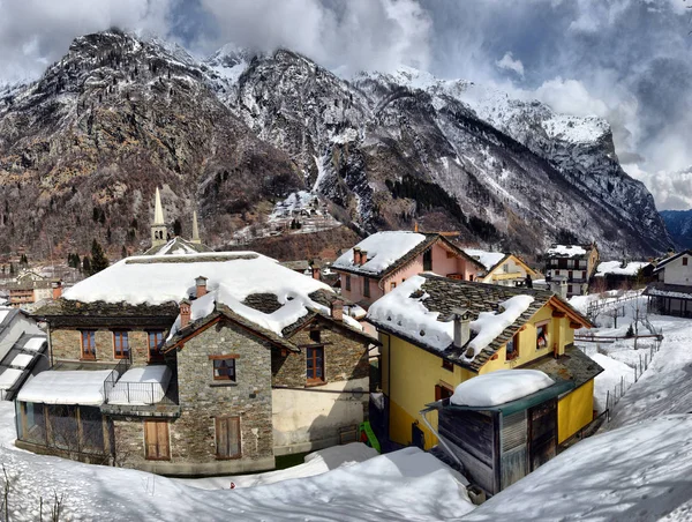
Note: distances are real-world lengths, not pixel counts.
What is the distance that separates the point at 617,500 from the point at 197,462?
51.3 feet

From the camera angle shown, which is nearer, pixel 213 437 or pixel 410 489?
pixel 410 489

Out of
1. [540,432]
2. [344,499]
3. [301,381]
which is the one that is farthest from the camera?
[301,381]

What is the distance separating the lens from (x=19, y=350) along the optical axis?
98.5 ft

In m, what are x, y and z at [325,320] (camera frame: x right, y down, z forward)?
(-0.89, 2.62, 19.11)

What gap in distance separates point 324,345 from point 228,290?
5739mm

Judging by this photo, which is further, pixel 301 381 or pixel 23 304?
pixel 23 304

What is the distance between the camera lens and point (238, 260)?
965 inches

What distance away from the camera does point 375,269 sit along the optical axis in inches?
1212

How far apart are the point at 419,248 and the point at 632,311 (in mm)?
27862

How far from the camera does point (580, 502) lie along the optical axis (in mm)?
6086

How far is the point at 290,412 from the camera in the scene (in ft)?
61.6

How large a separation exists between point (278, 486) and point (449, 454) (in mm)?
4587

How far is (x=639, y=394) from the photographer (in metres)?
18.0

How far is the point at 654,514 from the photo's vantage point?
507 cm

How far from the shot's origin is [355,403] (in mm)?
19578

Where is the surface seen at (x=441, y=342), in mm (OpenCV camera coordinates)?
(3442, 2942, 15656)

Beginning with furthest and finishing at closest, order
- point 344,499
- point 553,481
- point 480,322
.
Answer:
point 480,322 → point 344,499 → point 553,481

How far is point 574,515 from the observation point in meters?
5.81

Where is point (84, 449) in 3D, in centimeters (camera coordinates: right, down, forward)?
(-1074, 775, 1780)

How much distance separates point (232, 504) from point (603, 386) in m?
18.6

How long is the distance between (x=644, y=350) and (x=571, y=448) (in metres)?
22.4

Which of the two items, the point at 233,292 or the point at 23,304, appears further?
the point at 23,304
